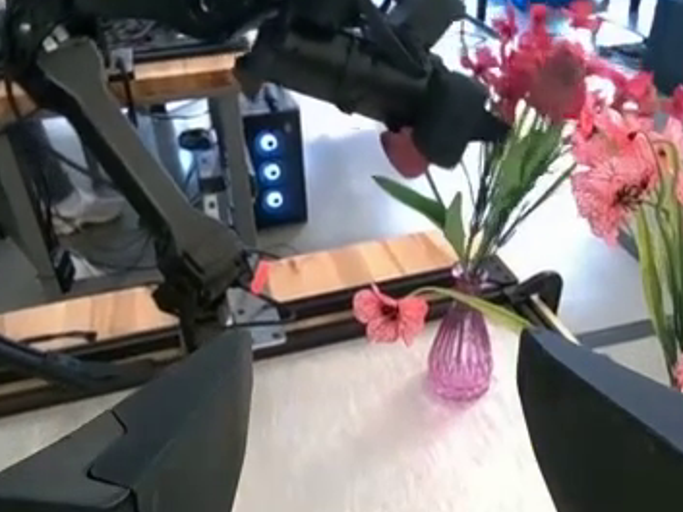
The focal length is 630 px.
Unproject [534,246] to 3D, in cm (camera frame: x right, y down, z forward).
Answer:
(71.7, -3.6, 232.6)

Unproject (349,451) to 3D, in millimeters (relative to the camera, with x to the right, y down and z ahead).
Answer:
(8, 192, 617)

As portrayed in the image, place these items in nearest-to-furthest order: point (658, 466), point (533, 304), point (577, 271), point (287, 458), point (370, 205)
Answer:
point (658, 466)
point (287, 458)
point (533, 304)
point (577, 271)
point (370, 205)

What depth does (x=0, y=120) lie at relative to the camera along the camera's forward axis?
1511mm

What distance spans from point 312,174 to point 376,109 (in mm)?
2432

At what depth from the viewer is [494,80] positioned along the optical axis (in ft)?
1.342

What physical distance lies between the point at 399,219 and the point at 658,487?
2.468 m

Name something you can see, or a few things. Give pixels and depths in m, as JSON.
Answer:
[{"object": "purple vase", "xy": [461, 350], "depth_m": 0.671}, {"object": "loose blossom", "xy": [393, 313], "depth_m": 0.305}]

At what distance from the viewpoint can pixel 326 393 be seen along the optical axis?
0.681 metres

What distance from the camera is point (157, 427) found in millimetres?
69

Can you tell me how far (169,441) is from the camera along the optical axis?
66 mm

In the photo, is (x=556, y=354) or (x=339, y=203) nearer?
(x=556, y=354)

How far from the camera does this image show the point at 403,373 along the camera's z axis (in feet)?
2.301

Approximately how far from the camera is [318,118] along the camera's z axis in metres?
3.429

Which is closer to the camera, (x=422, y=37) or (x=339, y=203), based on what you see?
(x=422, y=37)

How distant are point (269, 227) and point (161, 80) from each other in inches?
38.82

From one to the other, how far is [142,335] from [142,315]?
0.172 feet

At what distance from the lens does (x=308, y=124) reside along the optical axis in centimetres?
335.6
